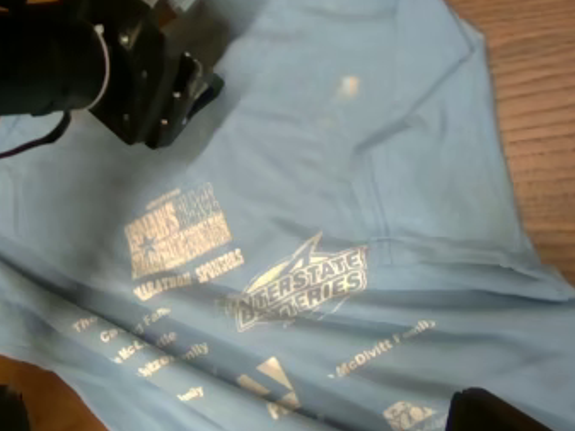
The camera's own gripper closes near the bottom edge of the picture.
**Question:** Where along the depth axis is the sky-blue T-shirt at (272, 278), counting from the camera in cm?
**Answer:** 41.8 cm

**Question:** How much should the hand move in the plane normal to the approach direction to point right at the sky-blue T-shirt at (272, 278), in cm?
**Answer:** Right by 2.5 cm; down by 14.7 cm

